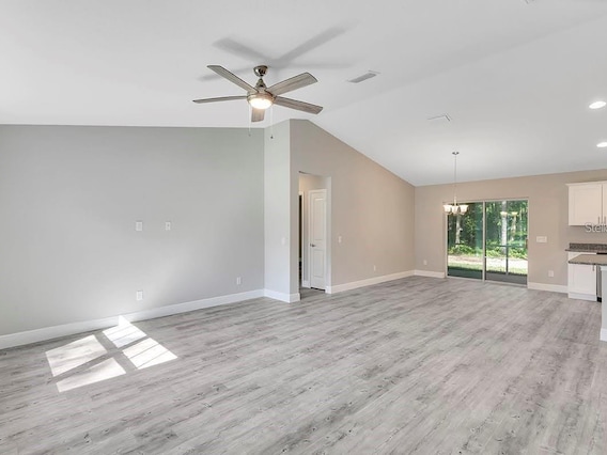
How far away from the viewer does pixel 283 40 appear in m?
2.99

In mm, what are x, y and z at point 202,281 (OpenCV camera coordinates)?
(-1707, 910, 5474)

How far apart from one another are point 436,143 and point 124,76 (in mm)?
5607

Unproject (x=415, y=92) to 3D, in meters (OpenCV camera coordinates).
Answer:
(1.63, -1.97, 4.80)

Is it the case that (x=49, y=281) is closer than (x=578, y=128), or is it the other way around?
(x=49, y=281)

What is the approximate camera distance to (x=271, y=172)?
6.20 metres

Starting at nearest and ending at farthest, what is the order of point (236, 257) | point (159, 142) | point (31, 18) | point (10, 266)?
point (31, 18) < point (10, 266) < point (159, 142) < point (236, 257)

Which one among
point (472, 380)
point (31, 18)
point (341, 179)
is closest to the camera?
point (31, 18)

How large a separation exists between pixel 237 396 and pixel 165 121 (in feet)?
12.7

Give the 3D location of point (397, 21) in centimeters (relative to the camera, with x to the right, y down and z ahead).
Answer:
(83, -183, 292)

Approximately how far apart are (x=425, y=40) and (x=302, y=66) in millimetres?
1281

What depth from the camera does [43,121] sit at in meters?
3.89

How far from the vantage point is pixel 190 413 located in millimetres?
2491

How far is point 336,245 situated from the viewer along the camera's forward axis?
22.5 feet

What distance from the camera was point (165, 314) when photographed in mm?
5035

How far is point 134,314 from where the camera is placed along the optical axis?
15.5 feet

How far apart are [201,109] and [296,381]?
3.59m

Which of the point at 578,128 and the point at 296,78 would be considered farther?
the point at 578,128

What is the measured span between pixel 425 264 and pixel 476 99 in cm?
536

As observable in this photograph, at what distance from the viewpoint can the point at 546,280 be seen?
7.37 m

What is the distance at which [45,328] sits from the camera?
4.03 m

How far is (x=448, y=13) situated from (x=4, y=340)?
5787mm

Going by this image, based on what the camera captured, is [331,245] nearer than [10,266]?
No
